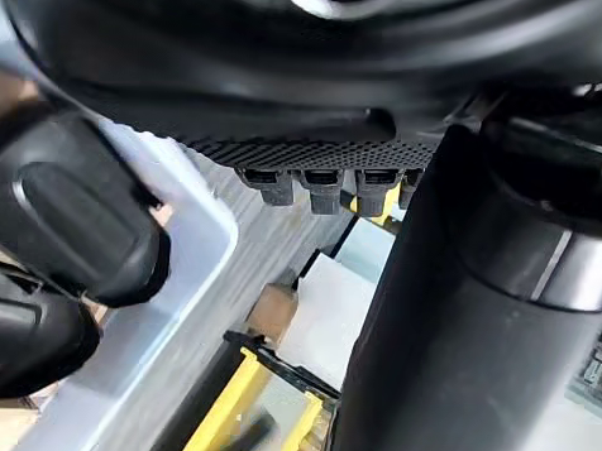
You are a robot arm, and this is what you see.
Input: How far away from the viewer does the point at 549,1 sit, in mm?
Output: 38
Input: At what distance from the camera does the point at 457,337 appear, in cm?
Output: 6
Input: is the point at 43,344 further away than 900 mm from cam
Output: No.
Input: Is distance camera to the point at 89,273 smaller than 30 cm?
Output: No.
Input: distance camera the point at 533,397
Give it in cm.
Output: 6
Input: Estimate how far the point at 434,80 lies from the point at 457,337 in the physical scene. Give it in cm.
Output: 4
